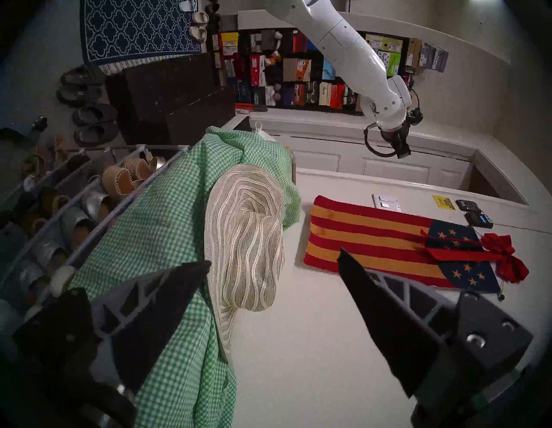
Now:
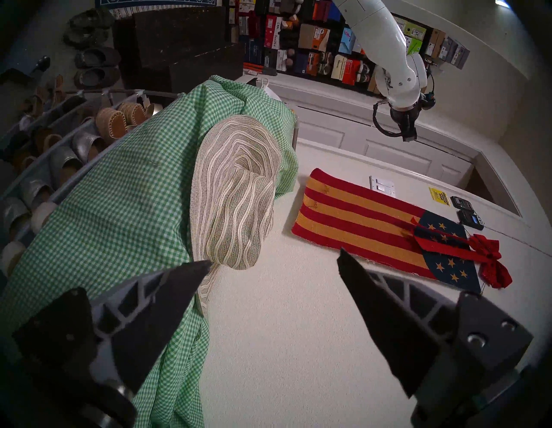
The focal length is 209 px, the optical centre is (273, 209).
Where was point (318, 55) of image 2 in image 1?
[303, 85]
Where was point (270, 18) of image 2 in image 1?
[254, 57]
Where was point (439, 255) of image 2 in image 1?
[455, 262]
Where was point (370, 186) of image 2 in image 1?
[374, 205]
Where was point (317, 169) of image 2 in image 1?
[319, 196]
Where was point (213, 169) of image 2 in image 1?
[222, 220]
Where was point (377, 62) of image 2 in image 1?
[361, 91]
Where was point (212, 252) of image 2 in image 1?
[229, 297]
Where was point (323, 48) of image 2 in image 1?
[307, 78]
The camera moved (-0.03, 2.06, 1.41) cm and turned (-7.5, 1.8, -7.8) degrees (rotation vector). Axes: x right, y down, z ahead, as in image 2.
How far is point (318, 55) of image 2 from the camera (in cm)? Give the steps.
Same point in image 1: (303, 85)
Lens distortion: too large to triangulate
Depth by eye ≈ 166.9 cm
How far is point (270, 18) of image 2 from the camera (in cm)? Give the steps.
Same point in image 1: (254, 57)
Lens distortion: too large to triangulate
Depth by eye ≈ 153.3 cm
